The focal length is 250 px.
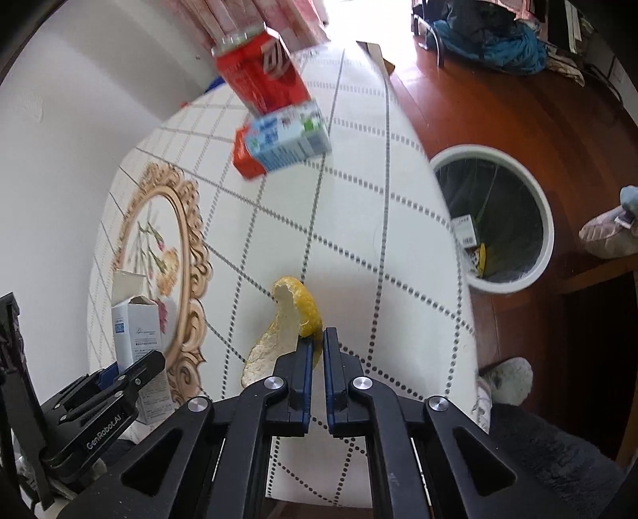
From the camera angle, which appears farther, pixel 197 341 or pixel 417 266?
pixel 197 341

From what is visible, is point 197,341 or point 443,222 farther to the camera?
point 197,341

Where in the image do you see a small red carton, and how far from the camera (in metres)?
(245,158), 0.191 metres

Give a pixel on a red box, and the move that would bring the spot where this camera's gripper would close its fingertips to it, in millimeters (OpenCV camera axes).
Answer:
(263, 76), offset (-47, -201, 28)

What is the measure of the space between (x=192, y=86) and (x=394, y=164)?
1.430 meters

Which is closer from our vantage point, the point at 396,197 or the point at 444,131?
the point at 396,197

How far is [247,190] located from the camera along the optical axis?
22.0 cm

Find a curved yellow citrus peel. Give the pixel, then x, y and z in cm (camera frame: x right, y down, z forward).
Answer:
[291, 319], at (-1.4, 2.6, 13.1)

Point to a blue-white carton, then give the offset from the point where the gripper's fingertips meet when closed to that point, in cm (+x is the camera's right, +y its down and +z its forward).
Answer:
[287,138], offset (-2.5, -14.3, 4.7)

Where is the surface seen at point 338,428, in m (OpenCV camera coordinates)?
(0.007, 0.051, 0.067)

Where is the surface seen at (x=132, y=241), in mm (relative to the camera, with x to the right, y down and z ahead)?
(-267, -43, 280)

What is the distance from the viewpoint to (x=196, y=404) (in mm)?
65

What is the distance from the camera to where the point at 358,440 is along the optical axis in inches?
5.48

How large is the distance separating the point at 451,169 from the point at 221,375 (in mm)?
447

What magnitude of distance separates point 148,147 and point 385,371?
52.0 centimetres

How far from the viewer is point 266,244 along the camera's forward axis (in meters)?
0.197

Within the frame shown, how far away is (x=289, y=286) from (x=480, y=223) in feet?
1.748

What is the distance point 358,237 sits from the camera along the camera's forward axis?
17.3cm

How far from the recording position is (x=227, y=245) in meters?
0.212

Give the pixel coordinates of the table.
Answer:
[359, 224]

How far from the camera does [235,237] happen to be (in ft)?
0.691

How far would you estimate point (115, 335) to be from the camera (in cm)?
14.7

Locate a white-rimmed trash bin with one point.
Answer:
(548, 224)
